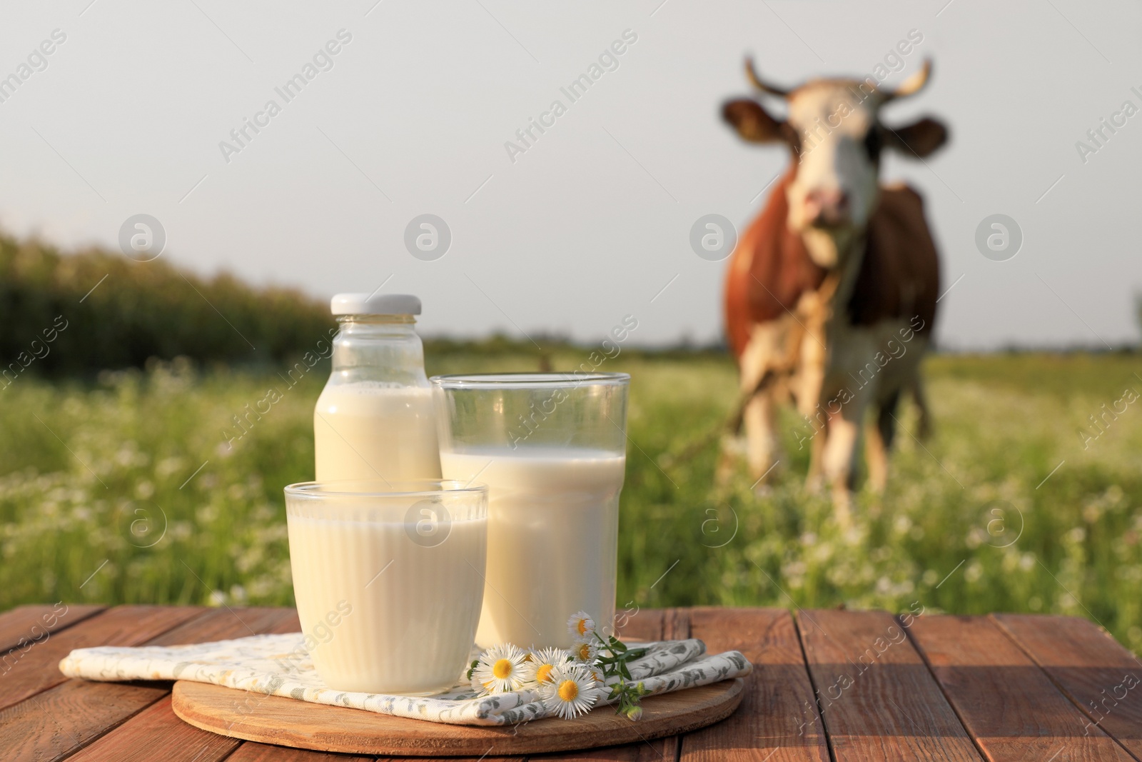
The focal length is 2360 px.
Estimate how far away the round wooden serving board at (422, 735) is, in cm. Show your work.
Opposite edges: (172, 710), (738, 707)
Physical size ≈ 24.1 cm
Size in the image = √((738 - 172)² + (710 - 707)²) = 566 px
Distance = focal length × physical size / size in the image = 2360 × 24.1 / 566 = 100.5 cm
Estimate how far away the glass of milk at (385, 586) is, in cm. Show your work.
Opposite edges: (385, 482), (386, 693)
Physical size ≈ 9.2 cm
Size in the image = √((386 - 385)² + (693 - 482)²) = 211 px
Distance = focal length × physical size / size in the image = 2360 × 9.2 / 211 = 102.9 cm
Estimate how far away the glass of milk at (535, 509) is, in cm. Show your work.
Opposite edges: (530, 374), (530, 647)
Physical size ≈ 12.4 cm
Size in the image = 647 - 374 = 273 px
Distance = focal length × physical size / size in the image = 2360 × 12.4 / 273 = 107.2 cm
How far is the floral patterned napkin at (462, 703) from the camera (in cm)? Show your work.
Opposite edges: (60, 660), (750, 673)
Physical size ≈ 31.2 cm
Size in the image = √((750 - 60)² + (673 - 660)²) = 690 px
Distance = focal length × physical size / size in the image = 2360 × 31.2 / 690 = 106.7 cm
